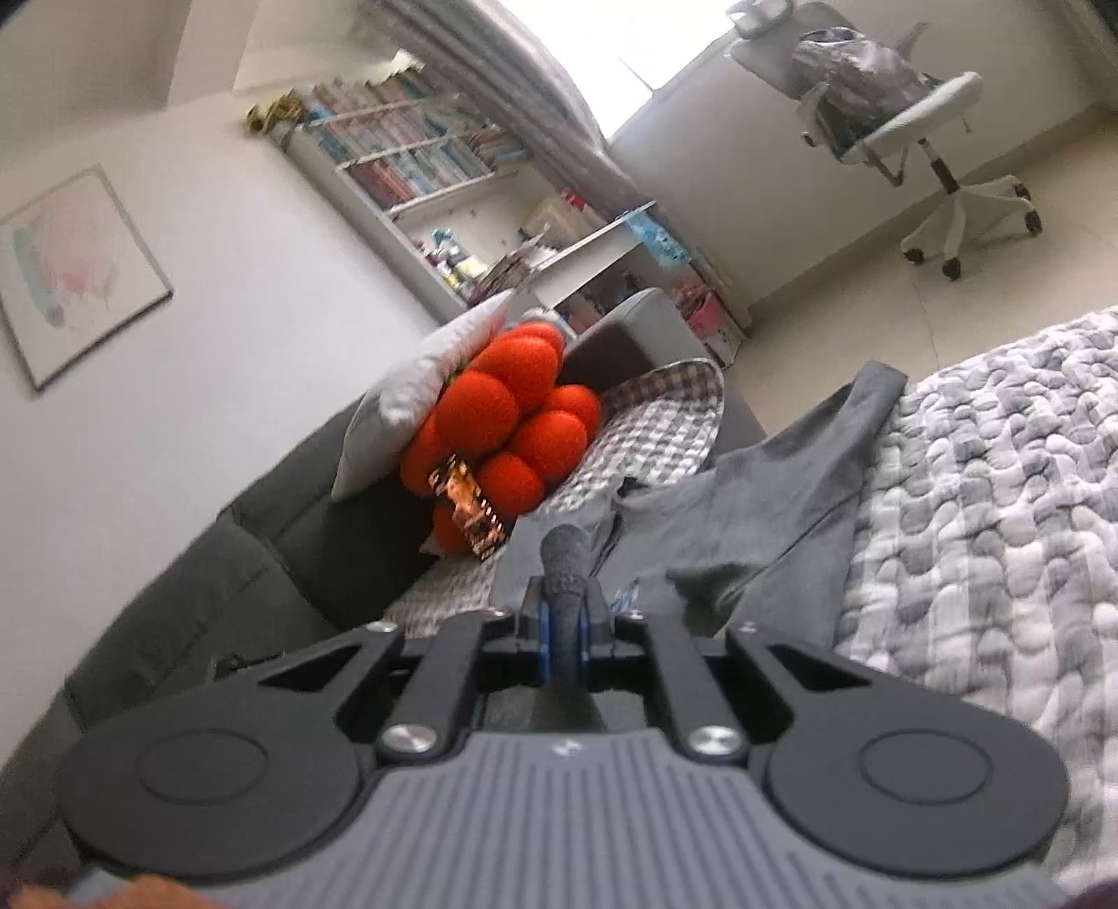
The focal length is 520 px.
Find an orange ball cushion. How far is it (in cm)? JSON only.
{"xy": [549, 443], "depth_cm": 78.6}
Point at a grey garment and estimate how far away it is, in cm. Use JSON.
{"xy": [751, 538], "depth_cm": 28.5}
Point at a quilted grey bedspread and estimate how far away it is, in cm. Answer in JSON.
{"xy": [984, 579], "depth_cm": 14.7}
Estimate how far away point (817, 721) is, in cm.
5.2
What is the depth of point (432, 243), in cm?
164.3
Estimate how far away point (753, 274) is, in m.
2.15
